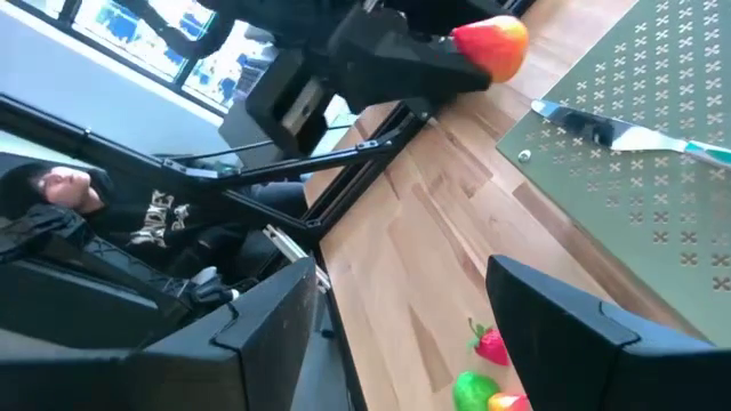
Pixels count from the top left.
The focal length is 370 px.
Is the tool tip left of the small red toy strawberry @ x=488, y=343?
yes
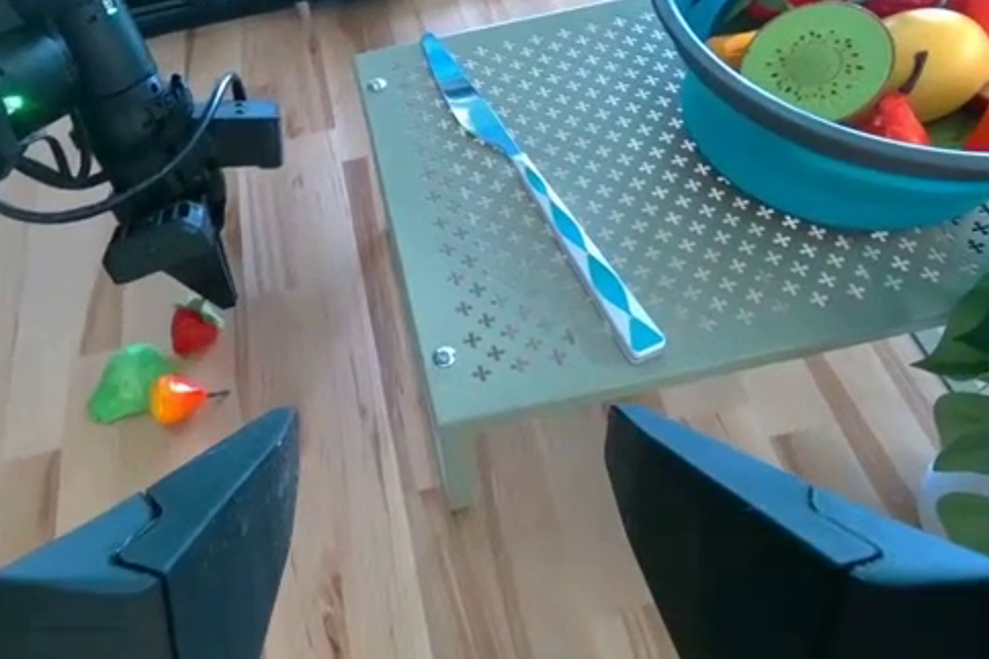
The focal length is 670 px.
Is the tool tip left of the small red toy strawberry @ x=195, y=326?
no
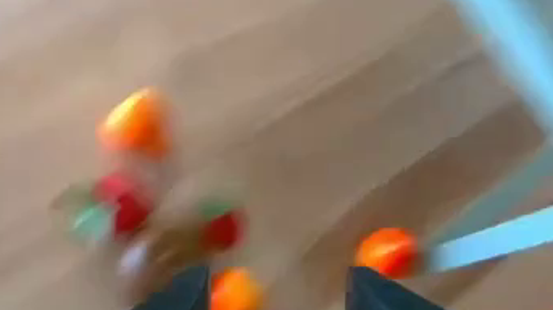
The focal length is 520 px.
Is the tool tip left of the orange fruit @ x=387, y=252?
yes
